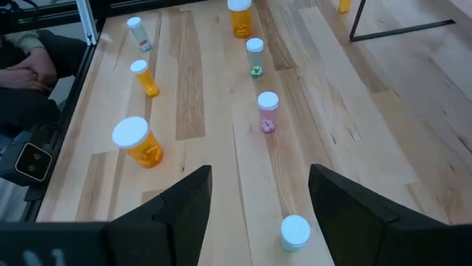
> In the wrist camera image, what side-to-side and up-down translation aligns the tool tip with the orange bottle at 243,21? In mm, please. Just the number. Positive means left and down.
4, -96
> Are the gripper fingertips closer than 390mm to the pink bottle at 268,99?
yes
> Sideways, where's the small medicine bottle at 133,137 compared to the fingertips? In mm, please. Just the number. Positive means left.
140
